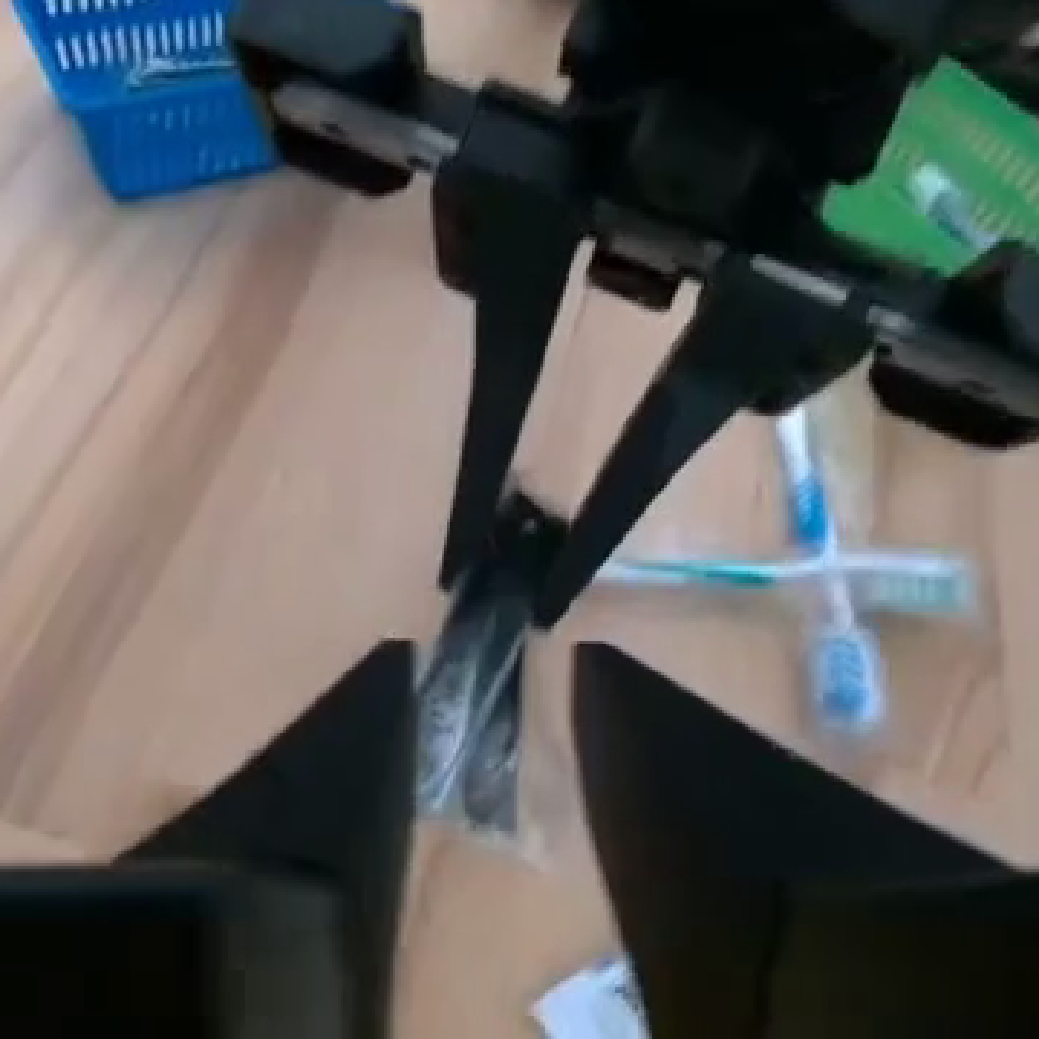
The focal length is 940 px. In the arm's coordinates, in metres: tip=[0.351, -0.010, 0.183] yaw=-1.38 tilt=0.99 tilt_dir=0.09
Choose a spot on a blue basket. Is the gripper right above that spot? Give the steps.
Blue basket: pixel (134, 116)
Spot straight below the gripper: (440, 815)
Error right in the image ≈ -0.106 m
Error up in the image ≈ 0.299 m
Image right, in the arm's axes = (cos(yaw), sin(yaw)) = (cos(-1.38), sin(-1.38)) = (0.190, -0.982)
Image up, in the arm's axes = (-sin(yaw), cos(yaw)) = (0.982, 0.190)
Move = error right × image right + error up × image up = -0.106 × (0.190, -0.982) + 0.299 × (0.982, 0.190) = (0.273, 0.161) m
Target = tip + move = (0.351, -0.010) + (0.273, 0.161) = (0.624, 0.151) m
Length of the move = √(0.273² + 0.161²) = 0.317 m
Lined up (within 0.02 m)? 0.317 ≥ 0.02, so no
